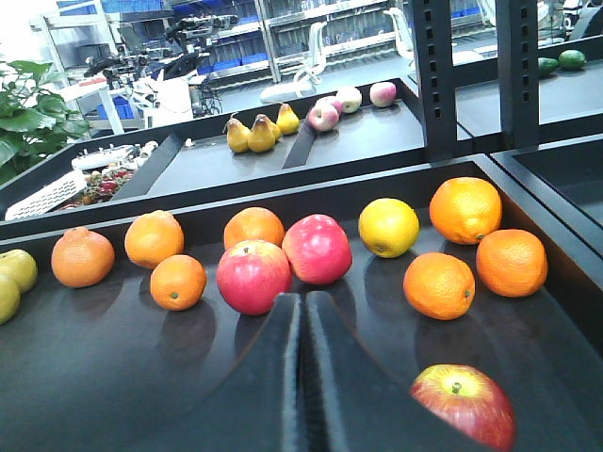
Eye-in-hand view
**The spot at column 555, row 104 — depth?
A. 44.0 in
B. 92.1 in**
A.

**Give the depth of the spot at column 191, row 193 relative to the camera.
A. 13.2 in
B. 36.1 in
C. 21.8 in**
B.

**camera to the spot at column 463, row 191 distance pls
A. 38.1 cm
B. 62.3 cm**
B.

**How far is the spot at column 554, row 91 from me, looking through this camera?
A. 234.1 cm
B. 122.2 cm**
B.

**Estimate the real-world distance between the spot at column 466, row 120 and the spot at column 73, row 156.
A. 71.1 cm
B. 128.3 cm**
B.

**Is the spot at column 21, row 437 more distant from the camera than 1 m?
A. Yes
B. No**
B.

